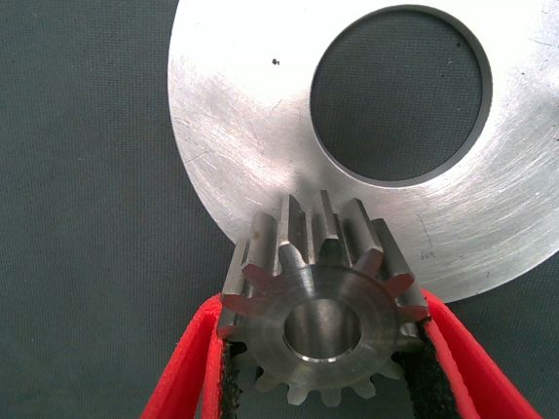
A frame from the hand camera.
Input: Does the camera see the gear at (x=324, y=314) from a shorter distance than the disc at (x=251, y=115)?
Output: yes
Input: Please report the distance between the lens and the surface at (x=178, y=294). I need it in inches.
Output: roughly 5.6 in
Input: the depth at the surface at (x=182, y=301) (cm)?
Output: roughly 14.3 cm
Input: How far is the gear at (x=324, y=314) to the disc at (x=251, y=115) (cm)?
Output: roughly 6.3 cm
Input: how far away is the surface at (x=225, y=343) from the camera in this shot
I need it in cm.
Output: roughly 7.7 cm
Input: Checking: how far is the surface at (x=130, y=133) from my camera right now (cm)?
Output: roughly 12.3 cm
